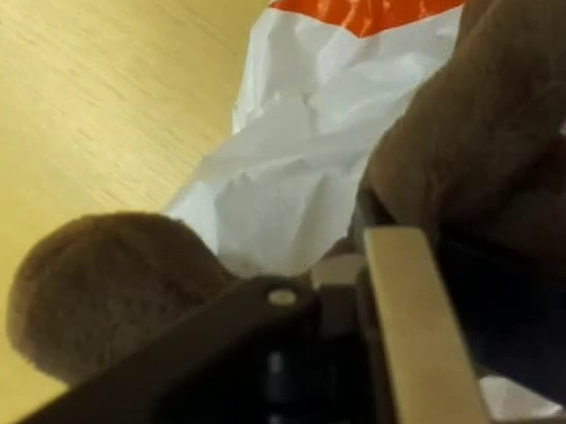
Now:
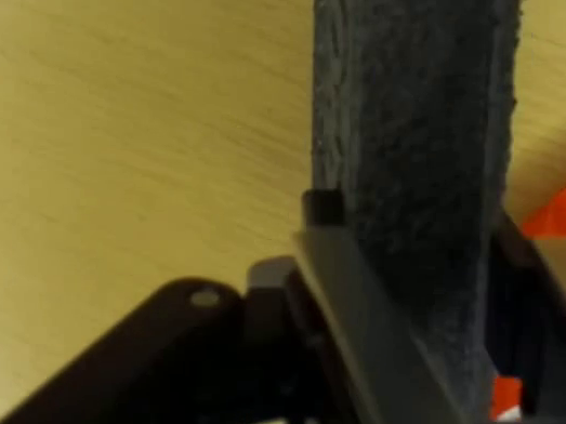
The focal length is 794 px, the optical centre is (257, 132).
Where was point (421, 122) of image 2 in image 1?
moved
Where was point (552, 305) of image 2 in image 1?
on the gripper
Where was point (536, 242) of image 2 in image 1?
on the gripper
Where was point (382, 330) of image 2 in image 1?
on the gripper
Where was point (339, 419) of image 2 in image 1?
on the gripper
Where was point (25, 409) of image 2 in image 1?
on the gripper
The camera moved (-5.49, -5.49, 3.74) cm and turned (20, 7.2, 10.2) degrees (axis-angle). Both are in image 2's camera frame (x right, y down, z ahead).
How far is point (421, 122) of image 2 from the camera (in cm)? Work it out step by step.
In image 1: it moved, so can't triangulate
Depth ≈ 13.8 cm
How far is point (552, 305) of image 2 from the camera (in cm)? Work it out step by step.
In image 1: it moves with the camera, so can't triangulate
Depth ≈ 12.6 cm
